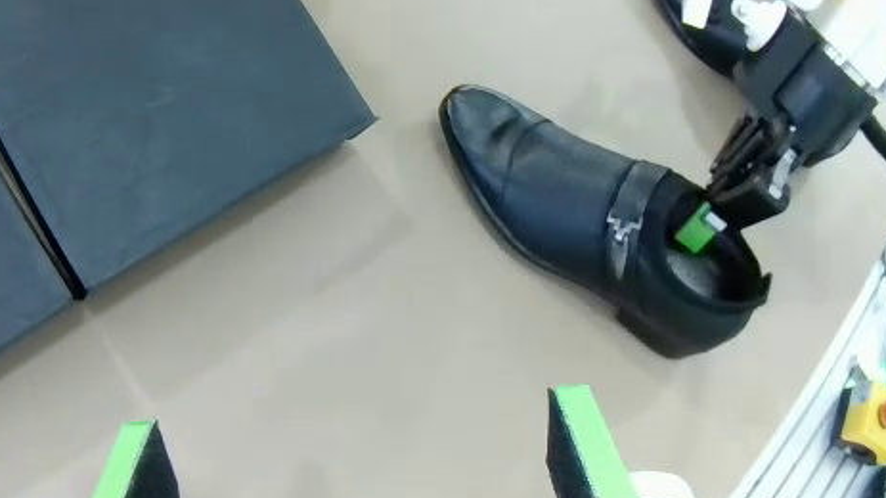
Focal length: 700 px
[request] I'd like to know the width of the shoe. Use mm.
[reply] 99
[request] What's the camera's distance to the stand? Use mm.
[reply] 404
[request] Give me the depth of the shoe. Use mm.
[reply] 449
